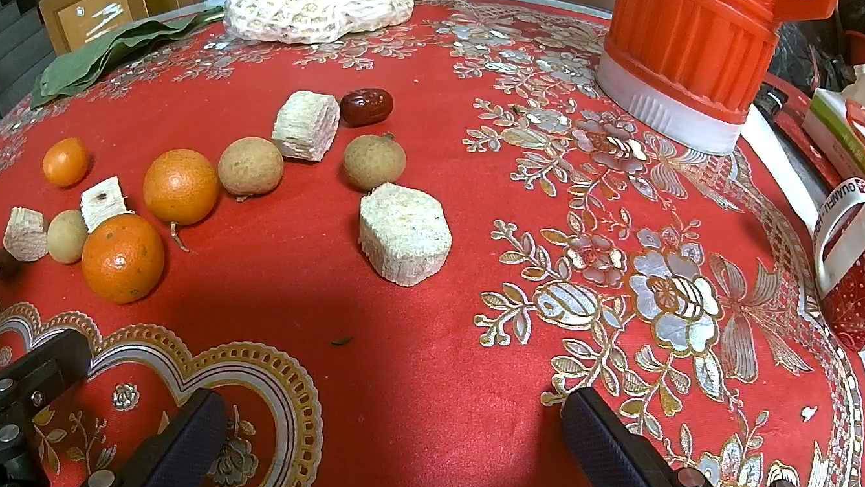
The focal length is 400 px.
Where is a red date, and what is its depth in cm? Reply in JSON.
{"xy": [361, 108], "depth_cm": 18.6}
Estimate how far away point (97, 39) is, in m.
0.31
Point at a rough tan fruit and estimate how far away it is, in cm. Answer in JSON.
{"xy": [372, 160], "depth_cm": 15.2}
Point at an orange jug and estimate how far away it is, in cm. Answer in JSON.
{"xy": [671, 9], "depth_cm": 15.0}
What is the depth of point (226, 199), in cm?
16.9
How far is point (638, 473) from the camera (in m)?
0.07
